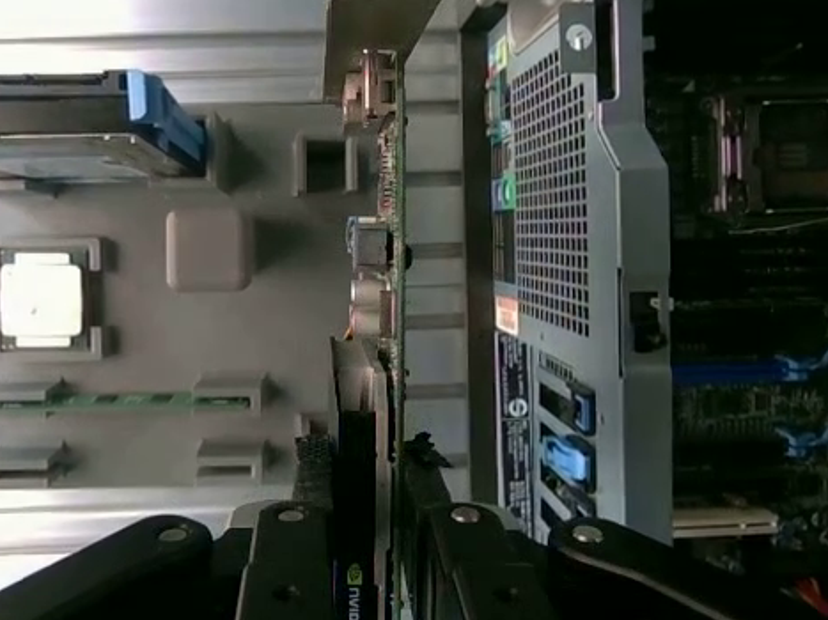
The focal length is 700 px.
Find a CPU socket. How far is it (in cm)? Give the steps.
Location: (789, 147)
Edges: (788, 89), (792, 216)
Apparent size = √((792 - 788)² + (216 - 89)²) = 127 px
True size ≈ 6.9 cm
Depth = focal length × true size / apparent size = 700 × 6.9 / 127 = 38.0 cm
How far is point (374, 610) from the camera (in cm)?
13.5
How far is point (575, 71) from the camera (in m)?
0.238
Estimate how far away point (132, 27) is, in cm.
38.6
